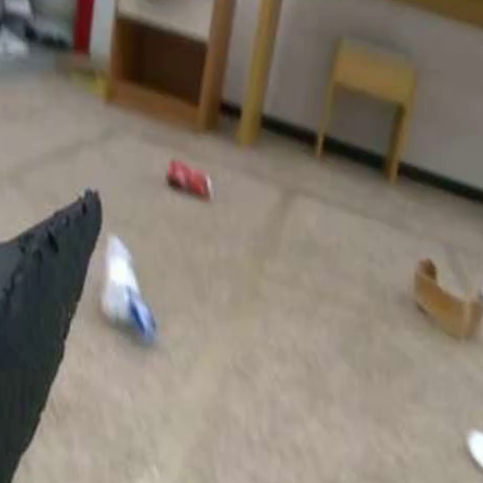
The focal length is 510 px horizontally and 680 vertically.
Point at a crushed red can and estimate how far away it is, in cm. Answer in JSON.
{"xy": [190, 181], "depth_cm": 138.9}
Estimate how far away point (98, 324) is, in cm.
80.6
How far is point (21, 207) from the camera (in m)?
1.071
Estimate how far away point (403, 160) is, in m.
2.344
